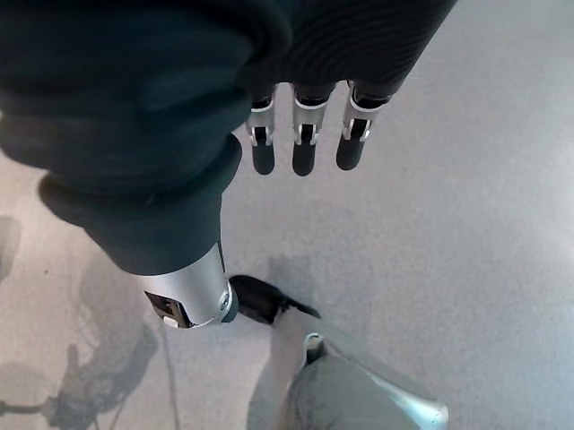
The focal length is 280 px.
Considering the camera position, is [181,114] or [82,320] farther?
[82,320]

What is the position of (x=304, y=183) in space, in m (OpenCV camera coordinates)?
(0.064, -0.098, 0.604)

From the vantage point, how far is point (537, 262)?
567mm

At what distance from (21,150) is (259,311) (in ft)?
1.523

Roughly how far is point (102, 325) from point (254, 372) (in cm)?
30.1

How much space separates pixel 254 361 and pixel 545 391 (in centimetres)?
53.8

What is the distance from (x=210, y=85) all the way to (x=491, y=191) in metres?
0.714

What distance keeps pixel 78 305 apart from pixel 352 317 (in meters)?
0.529

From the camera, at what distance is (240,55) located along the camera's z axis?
0.068 metres

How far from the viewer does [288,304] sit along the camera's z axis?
0.497 meters

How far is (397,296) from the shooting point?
0.551m

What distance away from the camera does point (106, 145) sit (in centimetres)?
6.8

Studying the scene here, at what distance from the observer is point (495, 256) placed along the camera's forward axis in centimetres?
57.0

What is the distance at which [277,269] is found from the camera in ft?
1.843

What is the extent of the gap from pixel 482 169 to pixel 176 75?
0.731 meters

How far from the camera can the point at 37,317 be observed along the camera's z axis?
0.540 metres

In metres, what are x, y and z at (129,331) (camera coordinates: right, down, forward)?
(-0.275, 0.194, 0.535)

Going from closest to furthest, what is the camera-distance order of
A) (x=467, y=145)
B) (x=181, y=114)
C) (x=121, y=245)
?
1. (x=181, y=114)
2. (x=121, y=245)
3. (x=467, y=145)

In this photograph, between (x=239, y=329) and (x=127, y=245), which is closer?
(x=127, y=245)

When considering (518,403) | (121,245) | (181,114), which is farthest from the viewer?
(518,403)

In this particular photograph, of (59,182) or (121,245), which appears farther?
(121,245)

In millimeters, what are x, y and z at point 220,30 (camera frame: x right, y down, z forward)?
(-12, -42, 60)

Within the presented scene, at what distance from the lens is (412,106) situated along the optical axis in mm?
648
